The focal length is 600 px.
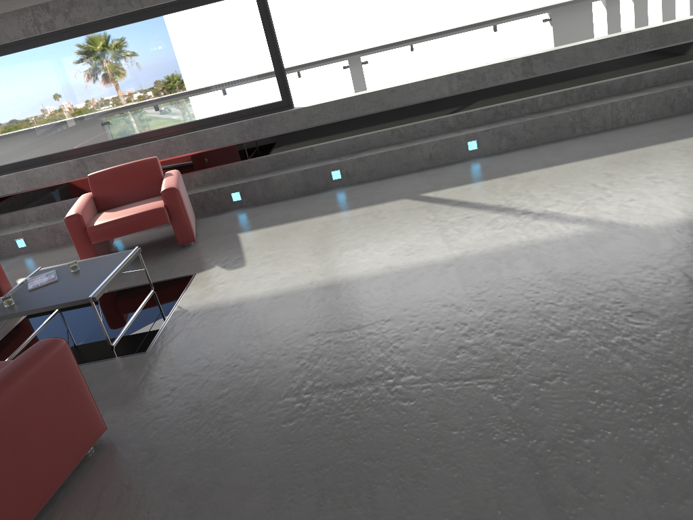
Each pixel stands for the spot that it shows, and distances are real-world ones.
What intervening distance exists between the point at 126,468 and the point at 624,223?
3761mm

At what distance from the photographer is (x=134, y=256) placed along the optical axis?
5123 mm

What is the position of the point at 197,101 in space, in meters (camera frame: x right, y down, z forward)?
(-1.87, -1.98, 7.52)

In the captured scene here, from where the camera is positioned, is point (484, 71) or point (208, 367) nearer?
point (208, 367)

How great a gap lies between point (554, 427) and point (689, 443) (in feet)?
1.73

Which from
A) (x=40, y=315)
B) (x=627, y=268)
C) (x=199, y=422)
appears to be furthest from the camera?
(x=40, y=315)

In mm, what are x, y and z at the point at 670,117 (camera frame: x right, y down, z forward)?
(3700, -1628, 6858)

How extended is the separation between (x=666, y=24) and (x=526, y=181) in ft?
9.47

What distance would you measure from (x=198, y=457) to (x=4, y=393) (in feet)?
3.14

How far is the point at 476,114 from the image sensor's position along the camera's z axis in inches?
289

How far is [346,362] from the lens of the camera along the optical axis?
11.7ft

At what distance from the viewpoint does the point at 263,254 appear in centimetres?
566

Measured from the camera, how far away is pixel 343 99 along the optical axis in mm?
7300

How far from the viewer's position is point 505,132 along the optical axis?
703 cm

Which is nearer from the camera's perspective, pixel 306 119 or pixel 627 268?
pixel 627 268

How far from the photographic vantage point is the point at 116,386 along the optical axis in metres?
3.94

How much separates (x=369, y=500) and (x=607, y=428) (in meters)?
1.08

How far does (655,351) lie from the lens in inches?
119

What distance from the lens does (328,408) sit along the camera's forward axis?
320 cm

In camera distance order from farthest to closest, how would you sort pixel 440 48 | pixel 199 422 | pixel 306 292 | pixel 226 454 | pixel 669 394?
pixel 440 48 > pixel 306 292 > pixel 199 422 > pixel 226 454 > pixel 669 394

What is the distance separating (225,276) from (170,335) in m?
1.00

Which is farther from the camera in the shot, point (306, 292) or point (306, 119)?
point (306, 119)

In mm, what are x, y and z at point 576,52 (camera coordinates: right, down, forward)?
(2705, -2435, 7045)
